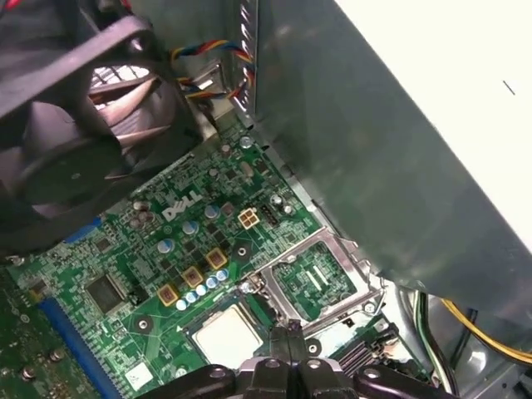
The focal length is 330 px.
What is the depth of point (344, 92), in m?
0.099
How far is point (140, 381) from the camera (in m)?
0.198
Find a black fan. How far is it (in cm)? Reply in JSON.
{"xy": [72, 157], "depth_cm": 10.3}
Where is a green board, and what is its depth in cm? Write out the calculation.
Pixel: (229, 174)
Edge pixels: (85, 340), (293, 193)
Size in the image = sqrt((293 - 85)**2 + (340 - 193)**2) = 255 px
Actual size ~ 15.7 cm
Distance = focal length * actual size / size in the image = 330 * 15.7 / 255 = 20.3 cm
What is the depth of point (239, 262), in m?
0.208
